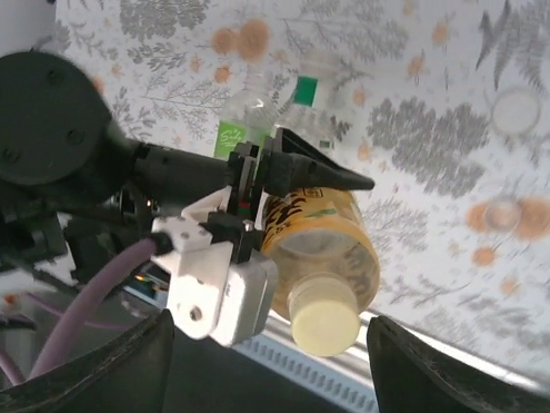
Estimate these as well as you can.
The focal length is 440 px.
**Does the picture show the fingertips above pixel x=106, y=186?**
No.

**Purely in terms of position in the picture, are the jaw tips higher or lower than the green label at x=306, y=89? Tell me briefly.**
In the picture, the jaw tips appear lower than the green label at x=306, y=89.

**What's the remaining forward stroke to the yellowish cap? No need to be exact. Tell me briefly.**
Close to 2cm.

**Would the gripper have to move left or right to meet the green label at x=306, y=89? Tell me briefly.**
I'd say right.

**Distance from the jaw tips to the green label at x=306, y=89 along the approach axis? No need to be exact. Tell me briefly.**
The green label at x=306, y=89 is 34cm ahead.

